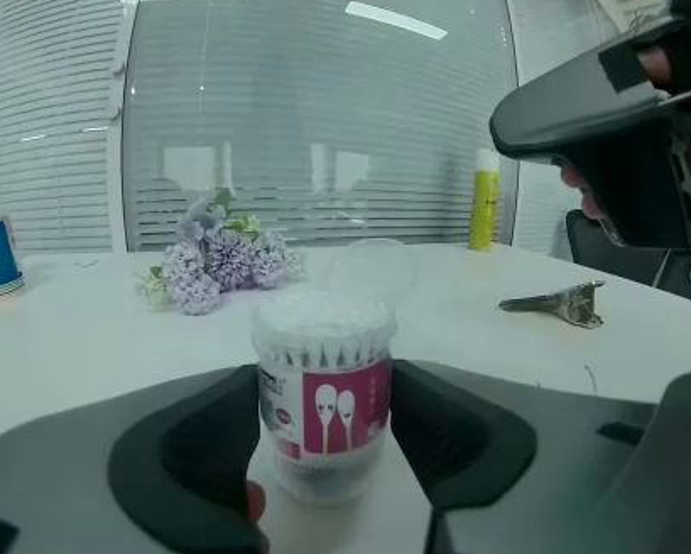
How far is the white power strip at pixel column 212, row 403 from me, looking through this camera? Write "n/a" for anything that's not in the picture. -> n/a
pixel column 320, row 168 or the lid at pixel column 369, row 267 nearer to camera
Write "n/a" for anything that's not in the picture. -> the lid at pixel column 369, row 267
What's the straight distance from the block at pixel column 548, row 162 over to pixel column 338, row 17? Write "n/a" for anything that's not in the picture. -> n/a
